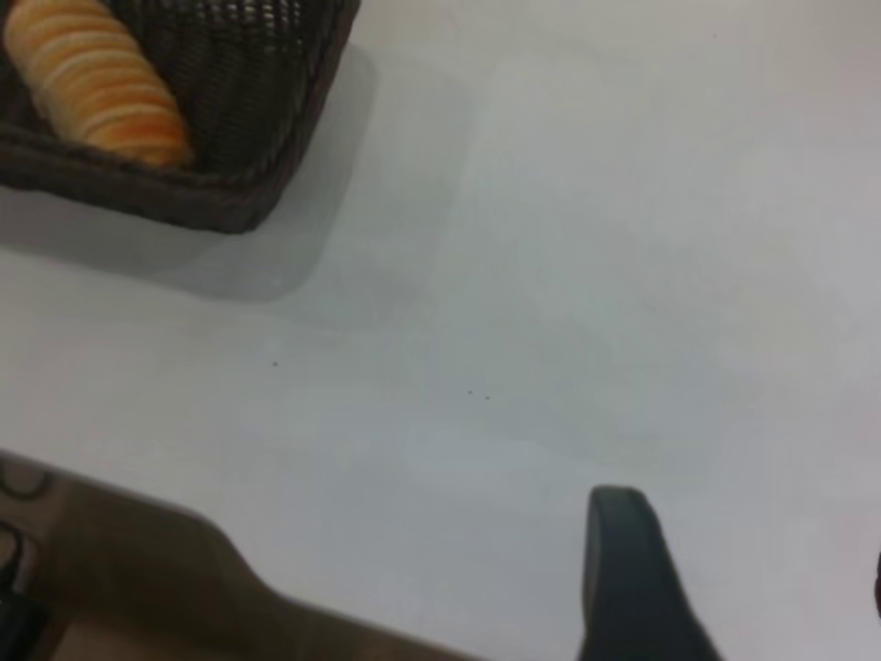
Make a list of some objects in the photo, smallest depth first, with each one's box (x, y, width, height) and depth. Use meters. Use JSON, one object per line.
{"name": "bread roll", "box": [4, 0, 189, 167], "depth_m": 0.436}
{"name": "brown wicker basket", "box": [0, 0, 359, 233], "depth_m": 0.510}

